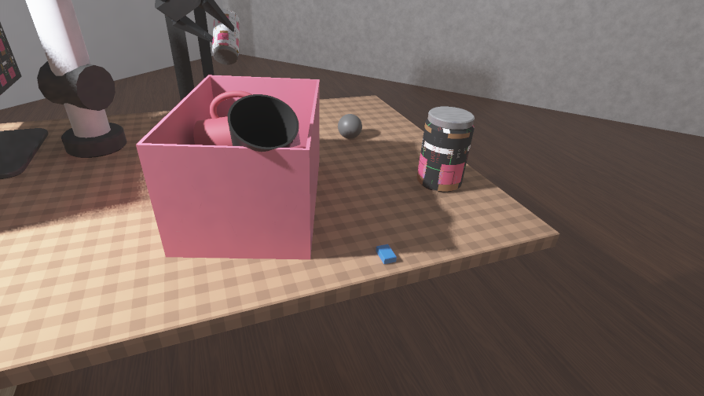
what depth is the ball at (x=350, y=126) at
88.1 centimetres

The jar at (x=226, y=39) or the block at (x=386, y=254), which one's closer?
the block

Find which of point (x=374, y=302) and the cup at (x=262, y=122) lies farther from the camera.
point (x=374, y=302)

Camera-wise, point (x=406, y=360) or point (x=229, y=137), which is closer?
point (x=229, y=137)

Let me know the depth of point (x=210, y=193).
49.3 centimetres

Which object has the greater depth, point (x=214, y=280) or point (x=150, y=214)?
point (x=150, y=214)

